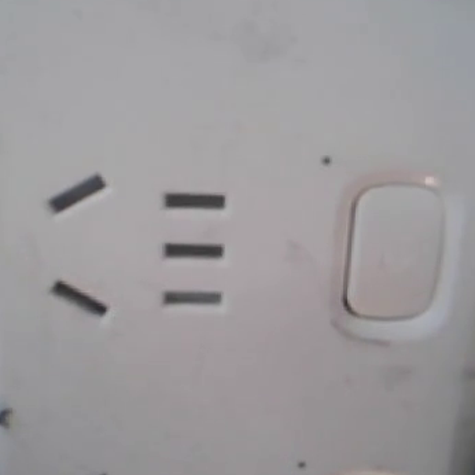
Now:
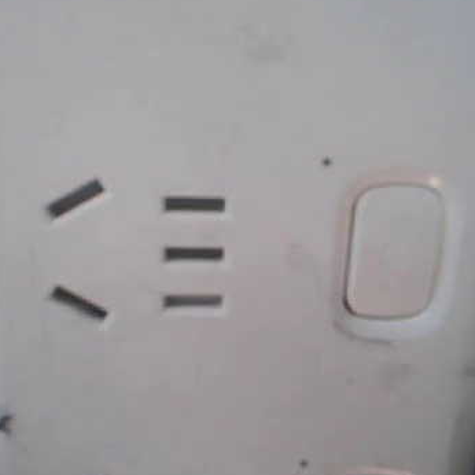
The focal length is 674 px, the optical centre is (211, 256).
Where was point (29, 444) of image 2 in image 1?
moved
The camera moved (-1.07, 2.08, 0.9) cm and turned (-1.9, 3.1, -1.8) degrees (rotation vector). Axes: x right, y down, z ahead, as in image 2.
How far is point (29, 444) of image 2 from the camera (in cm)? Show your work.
Same point in image 1: it moved, so can't triangulate
Depth ≈ 7.7 cm
